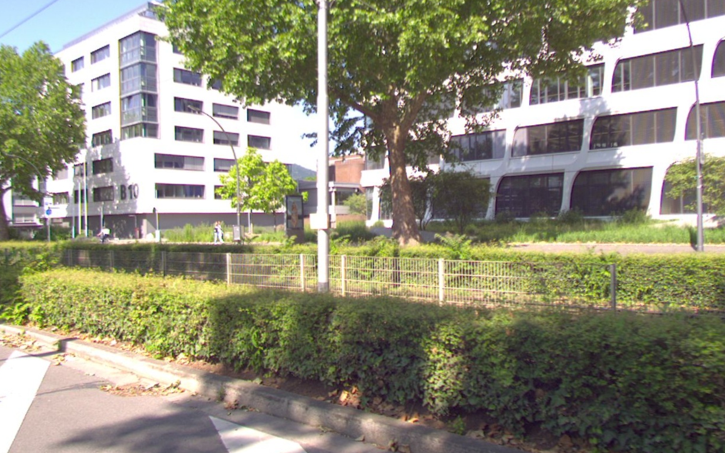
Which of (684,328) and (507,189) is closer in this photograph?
(684,328)

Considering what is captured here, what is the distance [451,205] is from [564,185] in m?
13.4

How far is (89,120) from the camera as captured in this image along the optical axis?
72208mm

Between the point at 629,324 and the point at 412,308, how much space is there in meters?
3.74

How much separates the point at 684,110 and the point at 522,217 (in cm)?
1251

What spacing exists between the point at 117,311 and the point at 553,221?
38.6 m

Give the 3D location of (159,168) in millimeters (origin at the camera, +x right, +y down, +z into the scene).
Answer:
(-24971, -6990, 71930)

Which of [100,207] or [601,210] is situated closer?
[601,210]

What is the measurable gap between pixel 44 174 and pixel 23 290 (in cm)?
5845

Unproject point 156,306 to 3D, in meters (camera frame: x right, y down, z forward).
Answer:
(-2.32, 0.88, 6.62)

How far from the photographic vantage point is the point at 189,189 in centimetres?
6881

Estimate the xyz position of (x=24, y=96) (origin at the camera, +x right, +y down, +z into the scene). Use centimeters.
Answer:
(-3250, -1222, 5623)

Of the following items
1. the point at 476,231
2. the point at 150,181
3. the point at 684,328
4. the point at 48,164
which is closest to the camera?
the point at 684,328

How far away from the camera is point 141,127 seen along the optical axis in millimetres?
64883

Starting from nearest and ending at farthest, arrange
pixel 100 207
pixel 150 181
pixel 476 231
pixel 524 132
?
pixel 476 231 < pixel 524 132 < pixel 150 181 < pixel 100 207

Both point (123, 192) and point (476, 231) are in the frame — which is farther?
point (123, 192)

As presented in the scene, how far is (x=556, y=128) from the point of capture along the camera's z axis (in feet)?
137

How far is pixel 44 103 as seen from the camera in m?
58.6

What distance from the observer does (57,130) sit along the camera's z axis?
58219 mm

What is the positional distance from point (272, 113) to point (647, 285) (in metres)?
72.4

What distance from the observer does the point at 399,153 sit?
1087 inches

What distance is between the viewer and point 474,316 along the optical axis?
31.3 ft

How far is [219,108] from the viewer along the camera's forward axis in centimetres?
7214
